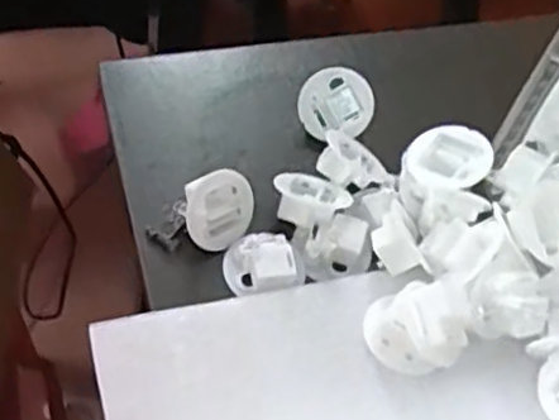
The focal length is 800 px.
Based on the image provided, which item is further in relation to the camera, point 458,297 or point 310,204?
point 310,204

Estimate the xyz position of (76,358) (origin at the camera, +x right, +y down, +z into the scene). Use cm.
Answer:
(-27.7, 20.3, 106.4)

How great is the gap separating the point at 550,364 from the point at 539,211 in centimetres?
5.8

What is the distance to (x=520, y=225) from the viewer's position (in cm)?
32.1

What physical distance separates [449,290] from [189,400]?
0.335 ft

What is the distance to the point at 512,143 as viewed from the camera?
13.19 inches

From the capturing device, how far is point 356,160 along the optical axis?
36.2 cm

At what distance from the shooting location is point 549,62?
12.28 inches

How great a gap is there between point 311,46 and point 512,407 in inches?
7.87

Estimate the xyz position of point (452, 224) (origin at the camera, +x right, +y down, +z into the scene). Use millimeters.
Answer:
(66, 6, 319)

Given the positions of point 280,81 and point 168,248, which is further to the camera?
point 280,81

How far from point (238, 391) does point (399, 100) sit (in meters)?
0.181

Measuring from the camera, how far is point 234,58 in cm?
39.8

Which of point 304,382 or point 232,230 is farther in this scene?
point 232,230

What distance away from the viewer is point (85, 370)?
1074mm

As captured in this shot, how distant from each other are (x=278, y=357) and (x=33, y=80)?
1169 mm

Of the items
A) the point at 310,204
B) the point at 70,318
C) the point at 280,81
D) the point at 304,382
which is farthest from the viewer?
the point at 70,318

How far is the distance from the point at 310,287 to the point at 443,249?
5.3cm

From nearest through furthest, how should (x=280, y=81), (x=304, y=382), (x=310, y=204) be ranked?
(x=304, y=382) < (x=310, y=204) < (x=280, y=81)

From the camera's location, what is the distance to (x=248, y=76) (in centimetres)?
39.3

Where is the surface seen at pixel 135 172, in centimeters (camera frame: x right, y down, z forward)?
(-6.4, -1.7, 34.9)

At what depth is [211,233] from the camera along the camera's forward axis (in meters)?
0.330

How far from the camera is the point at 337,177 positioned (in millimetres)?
349
